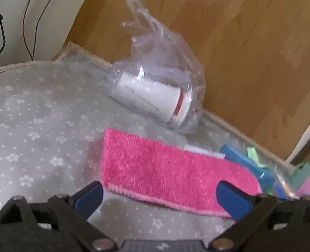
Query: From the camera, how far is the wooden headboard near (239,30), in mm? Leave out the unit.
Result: 435
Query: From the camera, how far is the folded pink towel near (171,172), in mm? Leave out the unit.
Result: 230
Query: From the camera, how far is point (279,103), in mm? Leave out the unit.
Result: 510
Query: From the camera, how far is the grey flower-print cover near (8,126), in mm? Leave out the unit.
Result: 171
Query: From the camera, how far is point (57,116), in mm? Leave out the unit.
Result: 237
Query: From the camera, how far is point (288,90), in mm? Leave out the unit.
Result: 492
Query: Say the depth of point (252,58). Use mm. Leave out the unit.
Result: 462
